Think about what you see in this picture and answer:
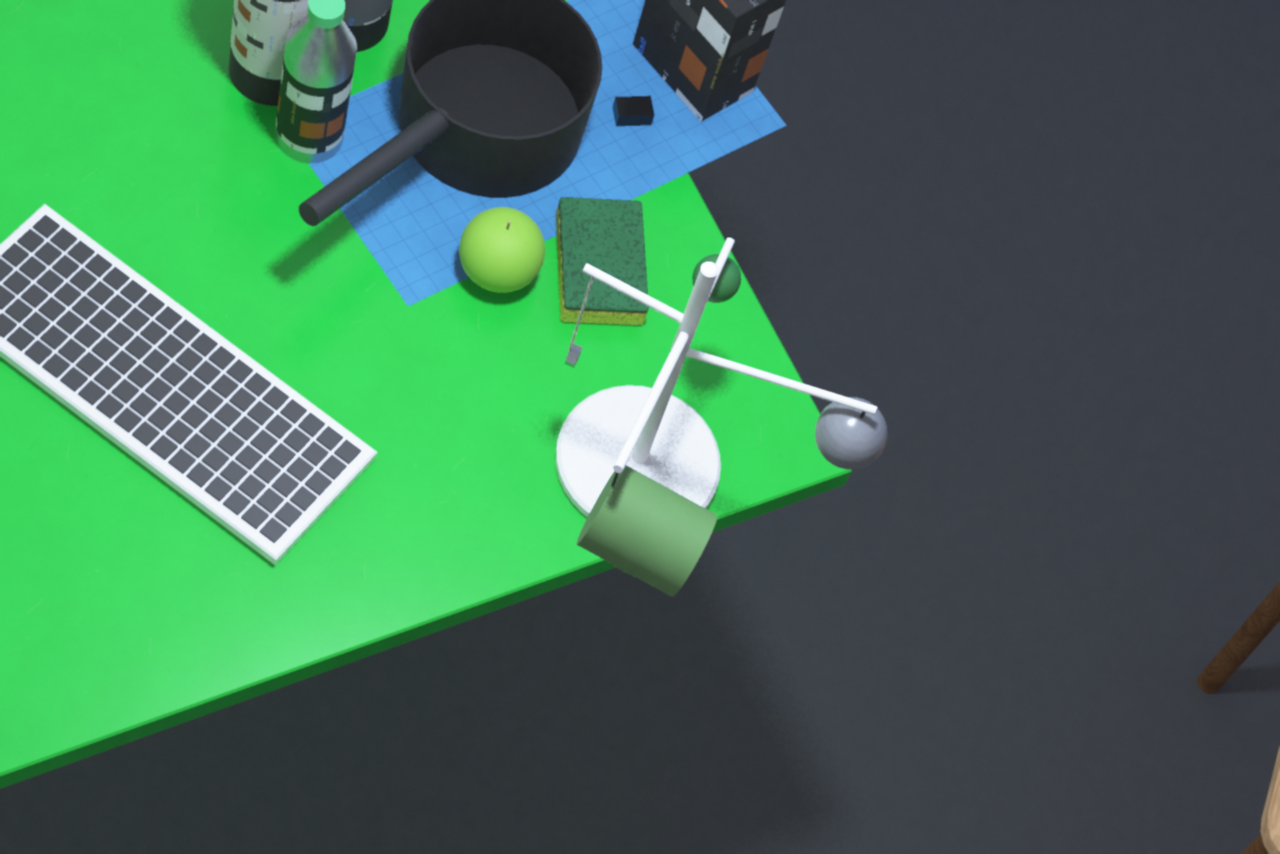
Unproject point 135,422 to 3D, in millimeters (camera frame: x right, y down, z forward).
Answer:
(-409, -4, 2311)

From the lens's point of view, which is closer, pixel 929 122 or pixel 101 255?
pixel 101 255

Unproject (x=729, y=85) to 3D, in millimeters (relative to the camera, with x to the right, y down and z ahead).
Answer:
(80, -305, 2550)

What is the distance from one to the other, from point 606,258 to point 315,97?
283 millimetres

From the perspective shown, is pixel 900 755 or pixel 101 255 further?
pixel 900 755

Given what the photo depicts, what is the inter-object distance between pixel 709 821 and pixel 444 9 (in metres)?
1.00

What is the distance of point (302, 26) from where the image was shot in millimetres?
2353

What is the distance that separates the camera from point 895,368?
3.38 m

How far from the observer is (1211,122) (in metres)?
3.65

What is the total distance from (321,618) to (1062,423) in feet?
4.44

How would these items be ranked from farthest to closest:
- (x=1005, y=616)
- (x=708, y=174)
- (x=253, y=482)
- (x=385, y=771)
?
1. (x=708, y=174)
2. (x=1005, y=616)
3. (x=385, y=771)
4. (x=253, y=482)

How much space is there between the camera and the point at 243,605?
7.445ft

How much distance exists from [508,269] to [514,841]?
0.84 metres

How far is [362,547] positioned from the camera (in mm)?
2312

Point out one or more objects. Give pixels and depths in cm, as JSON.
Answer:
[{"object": "block", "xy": [633, 111], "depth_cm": 254.7}, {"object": "bottle", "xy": [316, 83], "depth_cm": 237.7}]

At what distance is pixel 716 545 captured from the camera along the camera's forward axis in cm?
322.6

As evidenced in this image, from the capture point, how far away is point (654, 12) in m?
2.54

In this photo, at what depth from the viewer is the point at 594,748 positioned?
10.107 ft
